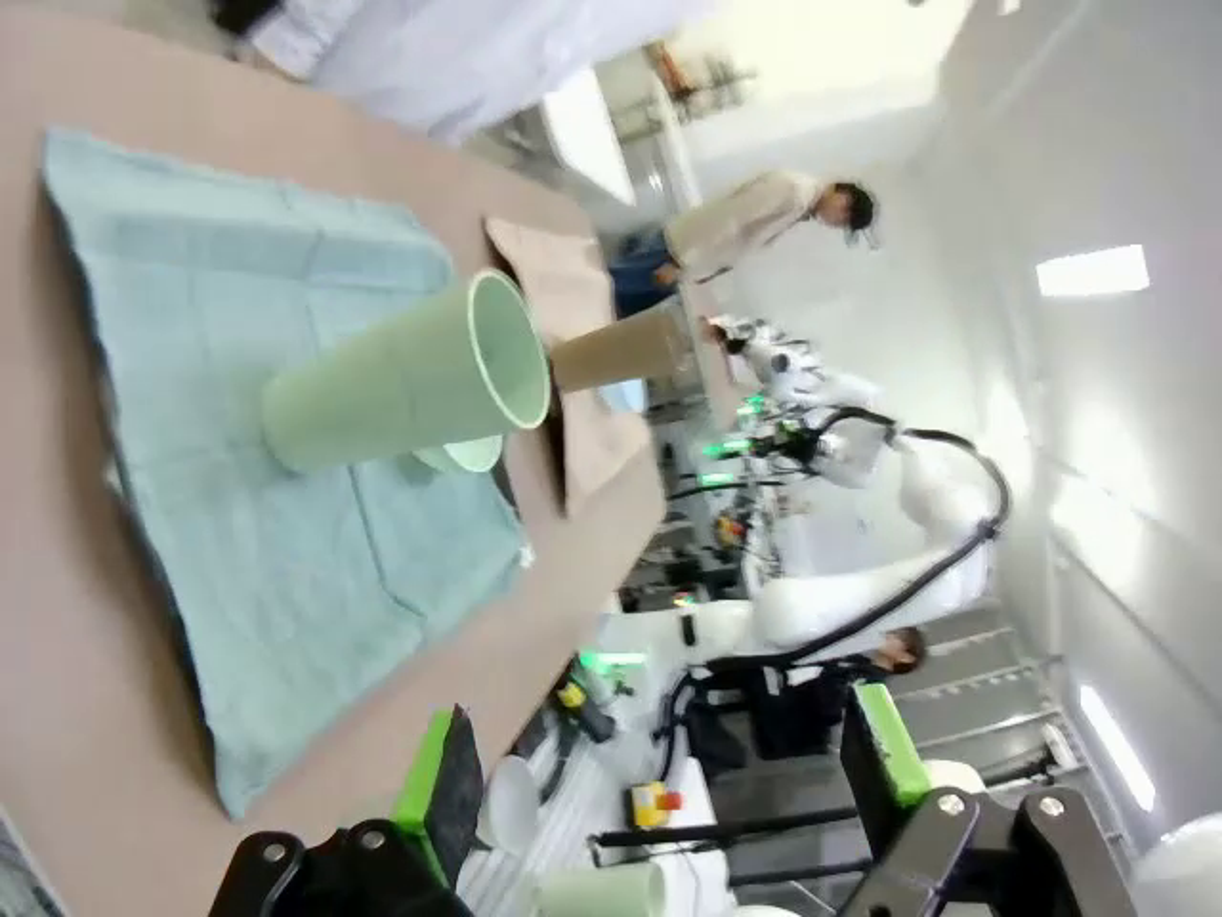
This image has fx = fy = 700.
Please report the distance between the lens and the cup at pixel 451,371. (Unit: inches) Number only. 12.8
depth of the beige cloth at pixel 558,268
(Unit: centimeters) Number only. 97.4
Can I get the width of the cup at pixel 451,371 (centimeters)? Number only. 6.9
